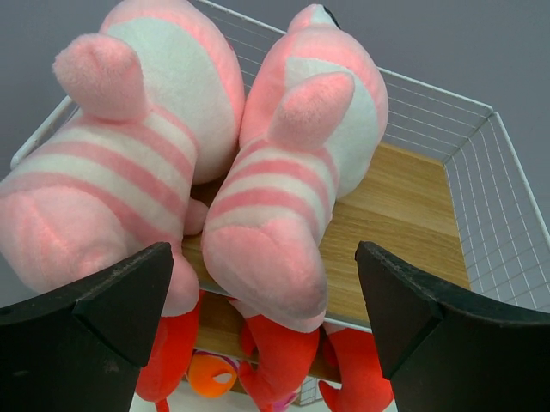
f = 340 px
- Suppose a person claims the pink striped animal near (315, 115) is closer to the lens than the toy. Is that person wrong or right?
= right
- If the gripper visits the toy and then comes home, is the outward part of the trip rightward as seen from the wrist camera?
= yes
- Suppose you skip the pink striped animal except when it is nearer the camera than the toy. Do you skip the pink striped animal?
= no
